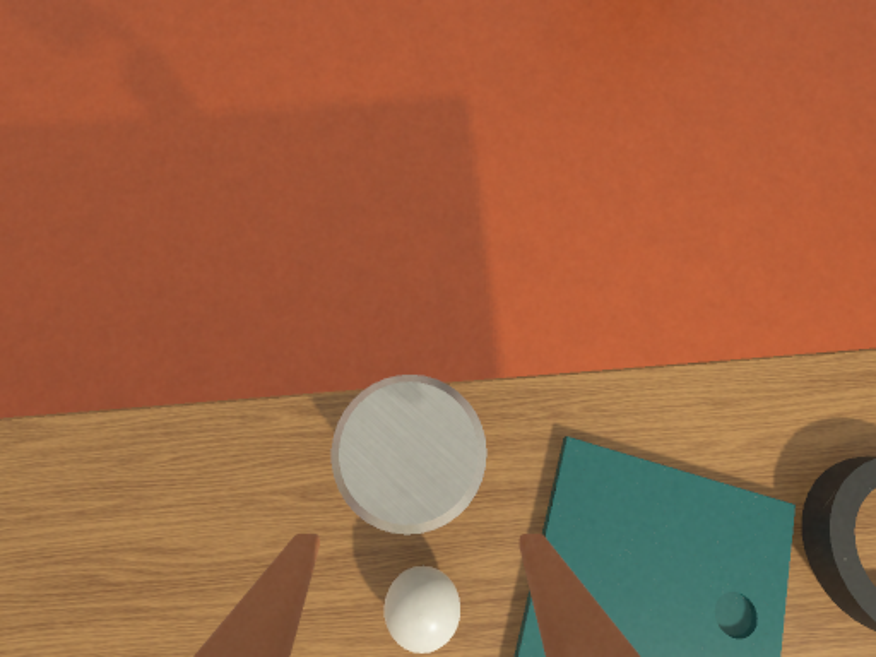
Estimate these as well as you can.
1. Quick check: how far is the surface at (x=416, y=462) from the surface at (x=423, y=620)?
~0.111 metres
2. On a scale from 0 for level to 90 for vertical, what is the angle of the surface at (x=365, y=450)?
~0°
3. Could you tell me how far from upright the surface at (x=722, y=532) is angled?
~90°
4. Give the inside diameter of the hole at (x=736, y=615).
~0.025 metres
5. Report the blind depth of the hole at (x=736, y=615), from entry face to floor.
~0.006 metres
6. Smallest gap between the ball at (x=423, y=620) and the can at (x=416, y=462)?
~0.027 metres
